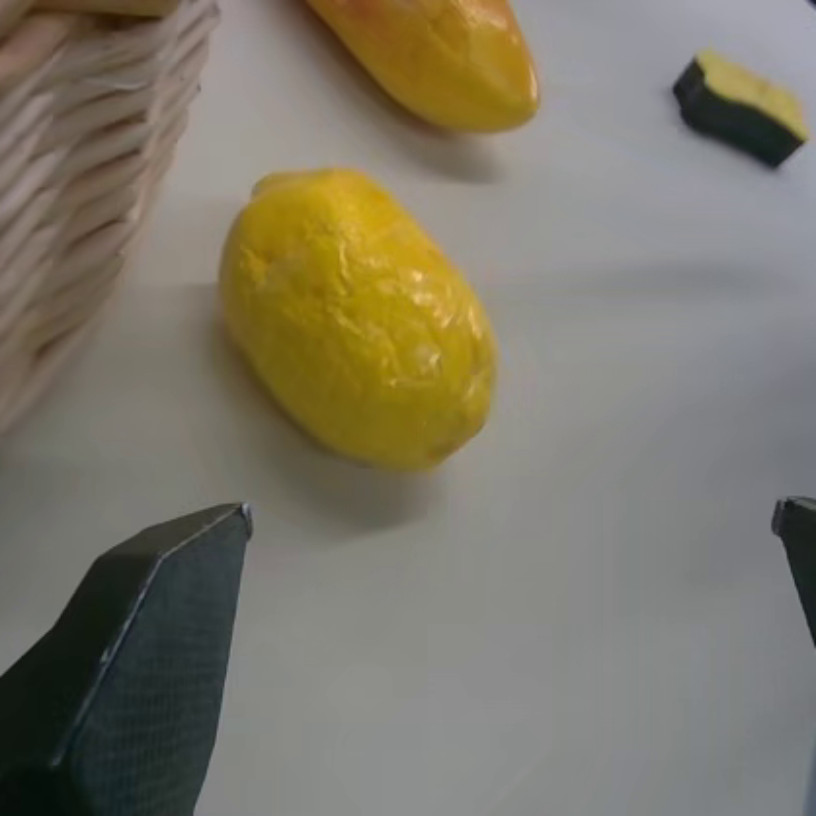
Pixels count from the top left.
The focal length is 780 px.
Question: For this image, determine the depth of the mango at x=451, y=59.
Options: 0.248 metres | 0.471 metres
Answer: 0.248 metres

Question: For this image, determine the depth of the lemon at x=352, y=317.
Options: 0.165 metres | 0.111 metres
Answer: 0.165 metres

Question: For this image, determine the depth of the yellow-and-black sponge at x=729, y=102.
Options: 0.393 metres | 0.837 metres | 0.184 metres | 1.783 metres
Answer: 0.393 metres

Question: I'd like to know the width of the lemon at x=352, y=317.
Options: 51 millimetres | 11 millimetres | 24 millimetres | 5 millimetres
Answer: 51 millimetres

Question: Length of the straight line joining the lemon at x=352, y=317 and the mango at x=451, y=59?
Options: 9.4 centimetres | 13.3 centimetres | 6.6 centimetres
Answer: 13.3 centimetres

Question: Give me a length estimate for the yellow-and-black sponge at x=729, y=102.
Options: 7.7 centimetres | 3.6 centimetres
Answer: 7.7 centimetres

